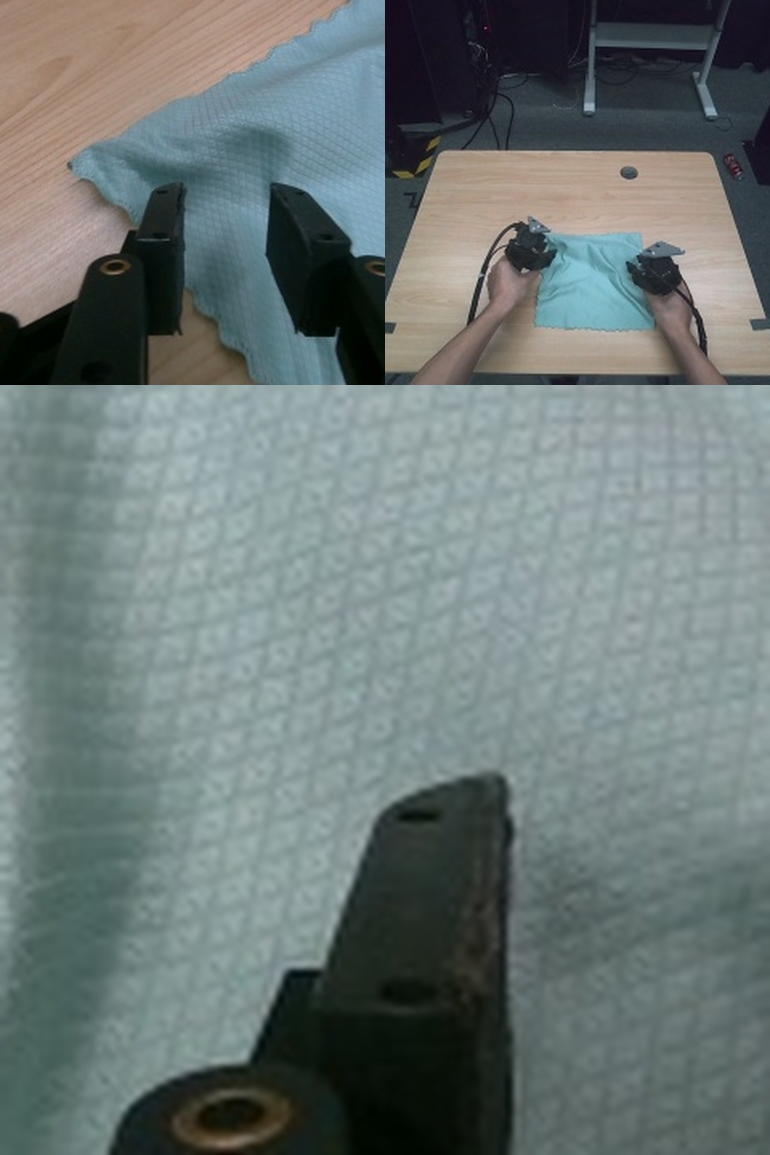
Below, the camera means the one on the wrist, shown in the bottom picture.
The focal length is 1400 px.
distance from camera to the spot at x=426, y=1138? A rough figure will do. approximately 71 millimetres
What is the Euclidean distance between the spot at x=150, y=542 and the spot at x=202, y=573? A rough figure will do. approximately 6 millimetres
Where along the depth axis is the spot at x=638, y=933, counting from the camera? A rough figure will do. approximately 98 millimetres
What's the range from the camera to the spot at x=740, y=445? A rough figure will do. approximately 139 millimetres
What's the range from the camera to the spot at x=374, y=503? A rough figure will do. approximately 136 millimetres
How far from the camera would you say the spot at x=202, y=573 is? A rough figure will do. approximately 135 millimetres
